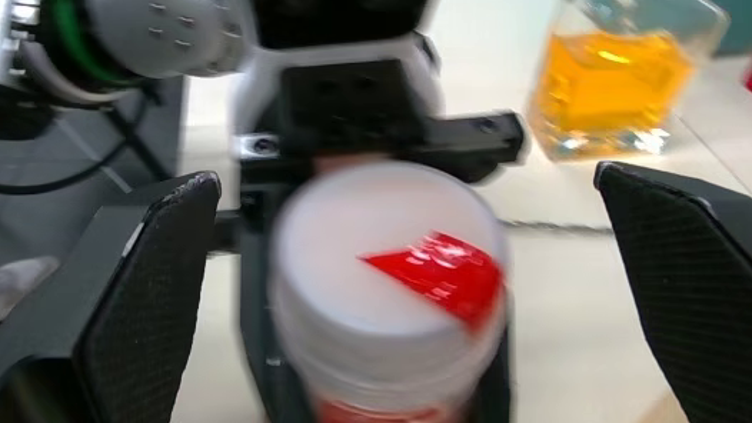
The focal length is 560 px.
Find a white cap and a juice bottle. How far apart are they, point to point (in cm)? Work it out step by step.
White cap: pixel (372, 347), depth ~ 7.6 cm
Juice bottle: pixel (629, 37), depth ~ 35.1 cm
Offset across the image ~ 19.2 cm
Depth offset = 35.1 - 7.6 = 27.5 cm
Total distance = sqrt(offset across the image**2 + depth offset**2) = sqrt(19.2**2 + 27.5**2) = 33.5 cm
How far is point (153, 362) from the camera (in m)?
0.073
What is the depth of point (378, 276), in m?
0.082
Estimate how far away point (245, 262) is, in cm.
13.3
